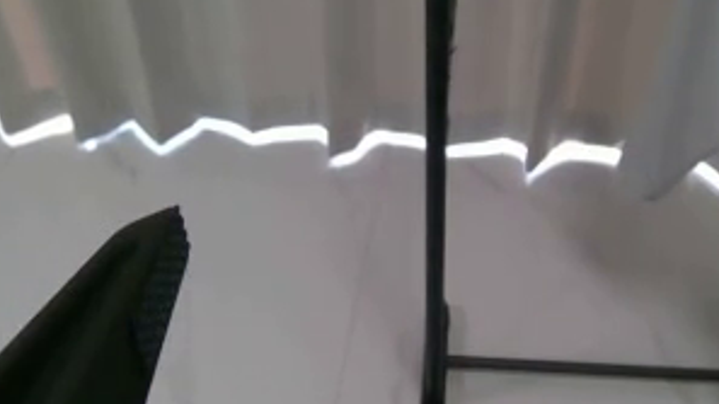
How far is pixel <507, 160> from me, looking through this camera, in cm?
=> 170.6 cm.
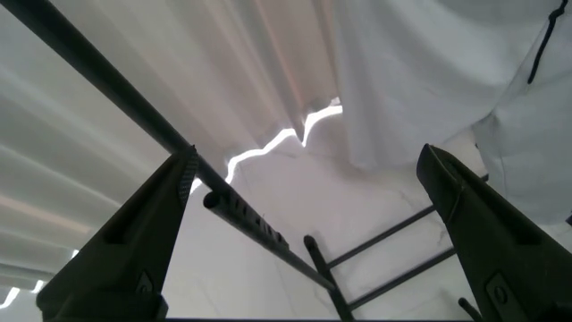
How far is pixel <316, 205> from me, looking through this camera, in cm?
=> 114.1 cm.
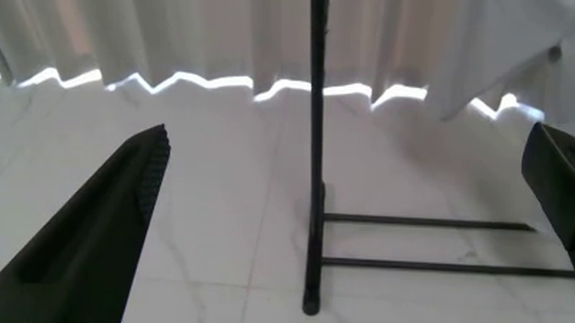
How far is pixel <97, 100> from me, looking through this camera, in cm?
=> 169.1 cm.
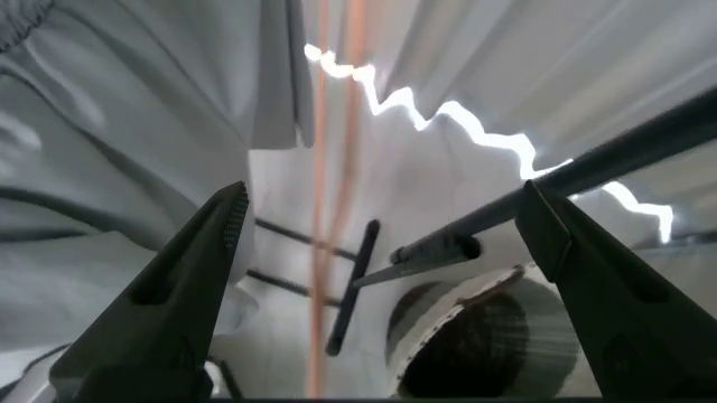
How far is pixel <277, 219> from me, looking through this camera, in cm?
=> 109.2 cm.
